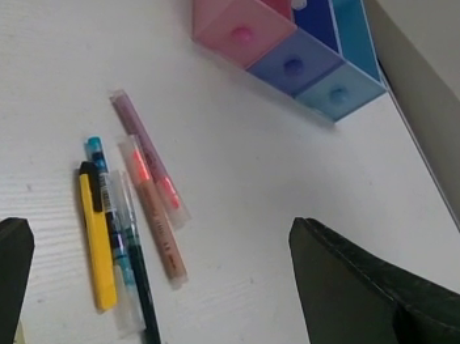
Input: Is the yellow pen at pixel (x=89, y=177) closest to the right or left edge of the photo?
Output: left
Input: Which side edge of the image, right or left, would the teal pen at pixel (x=130, y=321) reach if pushed sideways along the longest route out?
Output: right
